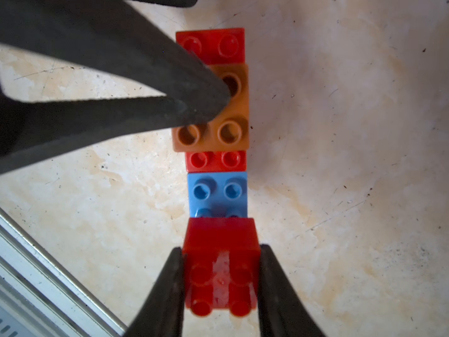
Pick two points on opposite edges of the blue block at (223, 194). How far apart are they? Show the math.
Real size ≈ 3.0 cm
Edges: (188, 194), (247, 194)
Size in the image = 247 − 188 = 59 px
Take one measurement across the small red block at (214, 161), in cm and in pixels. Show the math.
Real size ≈ 3.0 cm
Edges: (185, 162), (246, 160)
Size in the image = √((246 − 185)² + (162 − 160)²) = 61 px
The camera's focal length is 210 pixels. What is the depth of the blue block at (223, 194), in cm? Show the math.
Depth = focal length × real size / size in the image = 210 × 3.0 / 59 = 10.7 cm
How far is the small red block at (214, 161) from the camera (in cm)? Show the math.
Depth = focal length × real size / size in the image = 210 × 3.0 / 61 = 10.3 cm
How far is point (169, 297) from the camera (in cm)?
6.3
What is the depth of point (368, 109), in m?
0.175
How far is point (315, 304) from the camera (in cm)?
22.0
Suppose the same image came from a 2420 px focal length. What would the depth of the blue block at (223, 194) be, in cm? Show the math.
Depth = focal length × real size / size in the image = 2420 × 3.0 / 59 = 123.1 cm
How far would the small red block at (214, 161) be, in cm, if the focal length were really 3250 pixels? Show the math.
Depth = focal length × real size / size in the image = 3250 × 3.0 / 61 = 159.8 cm
